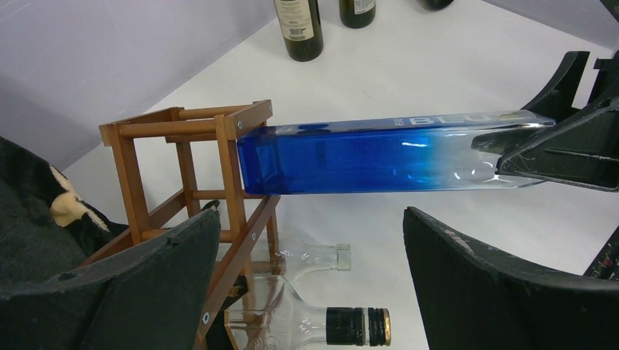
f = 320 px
Prompt: Are the camera and pixel column 532, row 209 separated by more than 74 centimetres?
Options: Yes | No
Response: No

Prompt: What distance is there between pixel column 454, row 296 and pixel column 349, row 81?
Options: 25.2 centimetres | 52.9 centimetres
Response: 52.9 centimetres

Prompt: Hey, which is nearer the camera, pixel column 454, row 296 or pixel column 520, row 195?
Options: pixel column 454, row 296 | pixel column 520, row 195
Response: pixel column 454, row 296

Prompt: Estimate how far from the lens pixel column 266, row 176 is.
Options: 30.2 centimetres | 45.2 centimetres | 67.8 centimetres | 101.7 centimetres
Response: 30.2 centimetres

Prompt: Looking at this photo, what's the depth of pixel column 349, row 81?
Options: 18.6 centimetres | 32.8 centimetres | 10.5 centimetres | 57.9 centimetres
Response: 57.9 centimetres

Prompt: Who is nearer to the camera, pixel column 525, row 281 or pixel column 566, row 139?
Options: pixel column 525, row 281 | pixel column 566, row 139
Response: pixel column 525, row 281

